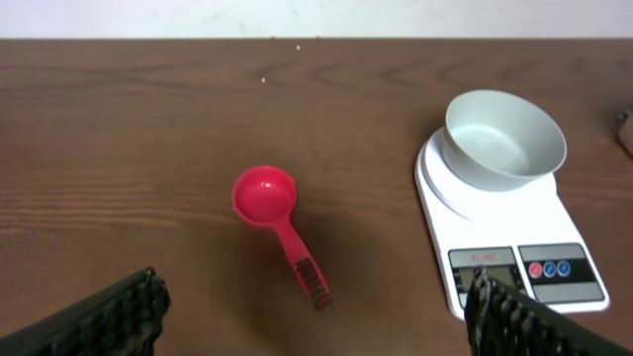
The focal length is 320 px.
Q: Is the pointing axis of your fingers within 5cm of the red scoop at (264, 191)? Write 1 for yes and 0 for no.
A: 0
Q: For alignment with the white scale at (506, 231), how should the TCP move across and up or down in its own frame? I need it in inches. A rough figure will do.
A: 8in right, 5in down
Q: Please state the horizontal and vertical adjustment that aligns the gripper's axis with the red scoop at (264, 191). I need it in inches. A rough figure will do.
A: 2in left, 4in down
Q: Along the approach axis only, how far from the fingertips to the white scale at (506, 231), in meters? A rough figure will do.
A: Approximately 0.20m
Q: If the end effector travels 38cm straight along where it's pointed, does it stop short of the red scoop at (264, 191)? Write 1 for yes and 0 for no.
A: 0
